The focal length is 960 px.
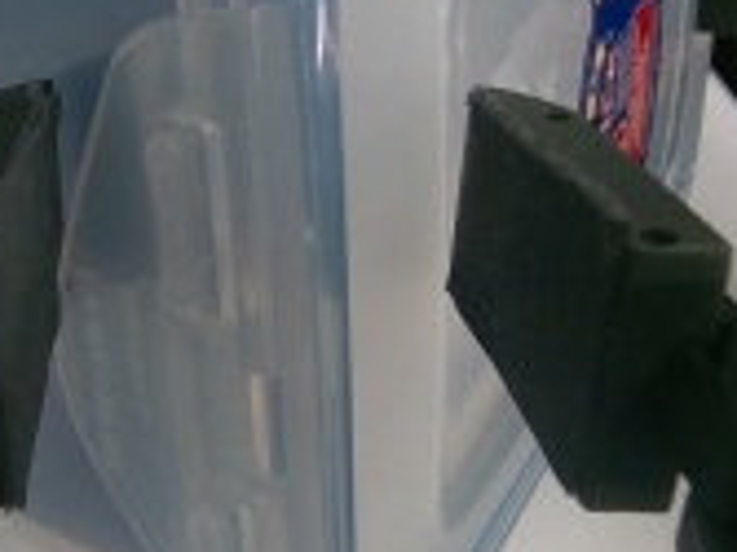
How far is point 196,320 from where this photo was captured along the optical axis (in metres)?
0.107

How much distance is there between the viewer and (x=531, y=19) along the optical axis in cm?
17.8

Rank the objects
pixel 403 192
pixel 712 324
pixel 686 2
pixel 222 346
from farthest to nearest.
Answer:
pixel 686 2, pixel 403 192, pixel 222 346, pixel 712 324

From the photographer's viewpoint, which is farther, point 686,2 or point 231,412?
point 686,2

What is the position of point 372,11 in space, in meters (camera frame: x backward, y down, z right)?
(-0.110, -0.031, 0.000)

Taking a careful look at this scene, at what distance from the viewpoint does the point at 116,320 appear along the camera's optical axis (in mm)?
117

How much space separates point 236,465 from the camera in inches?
4.46

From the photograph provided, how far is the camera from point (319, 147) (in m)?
0.098

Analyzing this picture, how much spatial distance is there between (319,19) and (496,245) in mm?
31

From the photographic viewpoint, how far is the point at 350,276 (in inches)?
4.47

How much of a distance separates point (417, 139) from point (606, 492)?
0.059m

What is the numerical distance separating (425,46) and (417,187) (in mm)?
20

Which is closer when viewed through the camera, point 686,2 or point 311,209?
point 311,209

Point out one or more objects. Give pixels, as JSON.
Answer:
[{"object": "clear plastic box", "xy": [412, 55]}]

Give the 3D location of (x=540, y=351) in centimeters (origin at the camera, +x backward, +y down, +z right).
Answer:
(-9.9, 0.7, 1.6)

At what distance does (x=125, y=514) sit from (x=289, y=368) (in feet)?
0.157

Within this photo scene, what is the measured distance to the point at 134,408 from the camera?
0.122 metres

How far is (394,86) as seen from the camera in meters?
0.124
